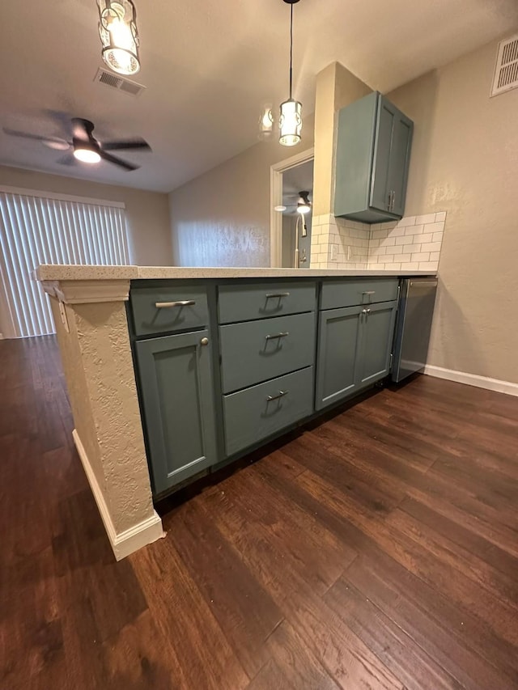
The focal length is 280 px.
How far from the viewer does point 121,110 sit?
8.66 feet

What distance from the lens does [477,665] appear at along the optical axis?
651 millimetres

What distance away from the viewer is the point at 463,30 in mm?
1778

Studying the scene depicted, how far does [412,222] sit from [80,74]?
2.93m

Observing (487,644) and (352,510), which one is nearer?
(487,644)

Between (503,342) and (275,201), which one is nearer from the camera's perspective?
(503,342)

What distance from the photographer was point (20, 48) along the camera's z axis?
6.28ft

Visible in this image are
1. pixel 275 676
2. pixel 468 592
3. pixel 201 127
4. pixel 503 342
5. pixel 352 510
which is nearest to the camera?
pixel 275 676

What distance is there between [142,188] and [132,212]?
1.47 feet

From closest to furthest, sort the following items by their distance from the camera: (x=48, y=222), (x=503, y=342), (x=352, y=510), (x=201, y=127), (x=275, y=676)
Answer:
(x=275, y=676)
(x=352, y=510)
(x=503, y=342)
(x=201, y=127)
(x=48, y=222)

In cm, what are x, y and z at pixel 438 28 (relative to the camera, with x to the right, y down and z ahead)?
(114, -201, 176)

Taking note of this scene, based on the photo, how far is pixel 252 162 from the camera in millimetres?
3375

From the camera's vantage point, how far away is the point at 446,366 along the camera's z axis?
241 cm

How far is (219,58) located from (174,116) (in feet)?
3.06

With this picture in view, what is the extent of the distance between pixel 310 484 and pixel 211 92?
310 cm

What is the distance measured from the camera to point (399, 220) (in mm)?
2463

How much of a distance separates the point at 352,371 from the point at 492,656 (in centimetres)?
128

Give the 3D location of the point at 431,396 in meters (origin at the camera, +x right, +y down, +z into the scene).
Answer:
(1.28, 0.38, 2.06)

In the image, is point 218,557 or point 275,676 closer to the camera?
point 275,676

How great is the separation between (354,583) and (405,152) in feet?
9.36

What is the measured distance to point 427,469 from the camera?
131 centimetres

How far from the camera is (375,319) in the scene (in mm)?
1887

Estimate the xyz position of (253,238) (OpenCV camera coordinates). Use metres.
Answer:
(-0.07, -1.38, 3.57)
